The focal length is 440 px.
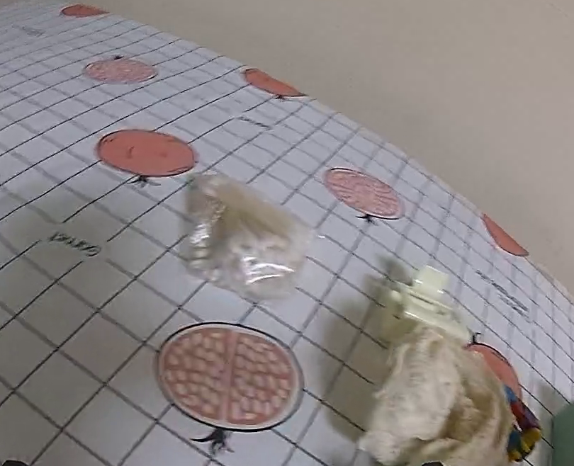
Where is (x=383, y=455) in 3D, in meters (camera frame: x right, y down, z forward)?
(0.046, 0.096, 0.174)

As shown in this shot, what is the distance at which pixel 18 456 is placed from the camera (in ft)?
0.440

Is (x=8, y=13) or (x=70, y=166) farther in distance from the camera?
(x=8, y=13)

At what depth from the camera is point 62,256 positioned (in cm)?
21.4

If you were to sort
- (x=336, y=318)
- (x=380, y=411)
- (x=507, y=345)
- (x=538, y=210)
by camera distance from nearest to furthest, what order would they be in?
(x=380, y=411) < (x=336, y=318) < (x=507, y=345) < (x=538, y=210)

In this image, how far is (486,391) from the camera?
0.648 ft

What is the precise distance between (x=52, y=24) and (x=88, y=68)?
0.160 meters

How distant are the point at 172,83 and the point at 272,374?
0.304 meters

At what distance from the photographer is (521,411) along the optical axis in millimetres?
211

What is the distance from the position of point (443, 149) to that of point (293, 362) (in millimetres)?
331

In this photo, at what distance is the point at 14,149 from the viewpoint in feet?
0.866

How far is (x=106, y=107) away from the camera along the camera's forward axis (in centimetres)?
33.3

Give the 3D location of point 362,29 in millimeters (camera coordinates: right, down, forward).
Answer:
(89, -230, 445)

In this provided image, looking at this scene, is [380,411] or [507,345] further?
[507,345]

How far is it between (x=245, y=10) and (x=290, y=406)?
45.4cm

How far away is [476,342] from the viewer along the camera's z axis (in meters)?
0.291

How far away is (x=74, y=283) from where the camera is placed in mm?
204

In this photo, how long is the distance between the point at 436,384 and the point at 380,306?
9.8cm

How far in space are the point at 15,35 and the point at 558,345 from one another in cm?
65.4

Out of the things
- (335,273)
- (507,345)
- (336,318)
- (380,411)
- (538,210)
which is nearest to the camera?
(380,411)

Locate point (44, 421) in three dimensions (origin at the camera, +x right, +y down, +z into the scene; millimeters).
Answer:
(-102, 76, 149)

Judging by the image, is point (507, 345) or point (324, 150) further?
point (324, 150)

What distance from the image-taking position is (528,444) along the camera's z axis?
0.205 metres
